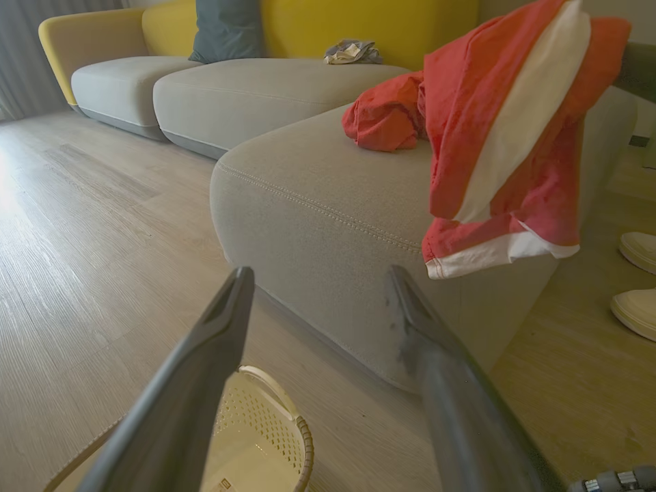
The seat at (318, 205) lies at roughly 46.0 centimeters from the camera.
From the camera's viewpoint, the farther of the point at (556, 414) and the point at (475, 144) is the point at (556, 414).
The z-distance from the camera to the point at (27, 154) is 178.3 centimeters.
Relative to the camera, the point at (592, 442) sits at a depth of 51.3 centimeters.
